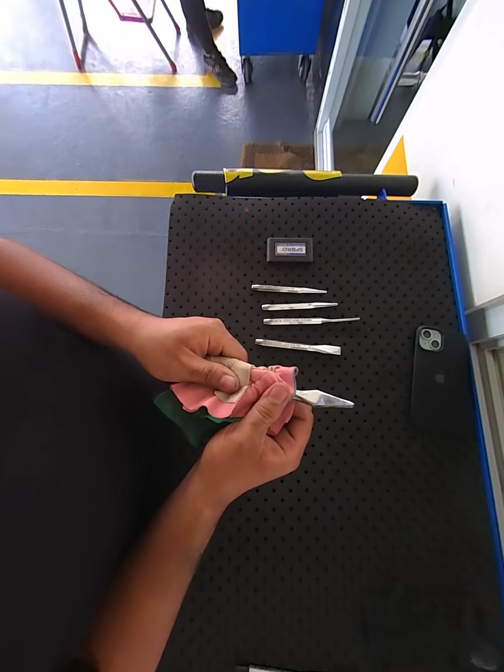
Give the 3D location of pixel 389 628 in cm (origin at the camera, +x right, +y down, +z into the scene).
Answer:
(16.2, 34.4, 31.9)

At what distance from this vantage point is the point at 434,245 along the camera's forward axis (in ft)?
1.52

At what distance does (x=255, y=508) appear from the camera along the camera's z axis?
0.35 m

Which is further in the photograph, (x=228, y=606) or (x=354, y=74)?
(x=354, y=74)

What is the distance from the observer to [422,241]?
461mm

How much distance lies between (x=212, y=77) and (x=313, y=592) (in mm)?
2735

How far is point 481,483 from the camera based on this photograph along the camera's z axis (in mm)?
379

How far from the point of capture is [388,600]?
328 millimetres

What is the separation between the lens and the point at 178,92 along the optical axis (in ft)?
6.31

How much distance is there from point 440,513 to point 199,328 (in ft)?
1.33

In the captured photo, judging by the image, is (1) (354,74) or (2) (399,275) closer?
(2) (399,275)

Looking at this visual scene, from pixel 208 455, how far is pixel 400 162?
0.88 meters

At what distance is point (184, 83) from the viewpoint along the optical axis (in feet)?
6.67

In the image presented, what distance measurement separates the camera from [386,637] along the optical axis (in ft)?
1.04

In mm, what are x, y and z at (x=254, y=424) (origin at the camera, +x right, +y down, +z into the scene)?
(2, 76, 233)

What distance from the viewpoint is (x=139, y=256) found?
5.389ft

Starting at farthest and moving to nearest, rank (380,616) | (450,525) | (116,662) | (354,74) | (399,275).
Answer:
(354,74) > (399,275) > (450,525) > (380,616) > (116,662)

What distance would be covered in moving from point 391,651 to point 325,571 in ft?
0.33

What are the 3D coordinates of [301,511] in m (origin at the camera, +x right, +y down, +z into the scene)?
(0.065, 0.230, 0.357)

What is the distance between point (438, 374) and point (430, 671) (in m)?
0.34

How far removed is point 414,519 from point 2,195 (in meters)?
2.44

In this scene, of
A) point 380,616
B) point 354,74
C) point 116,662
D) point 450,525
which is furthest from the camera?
point 354,74
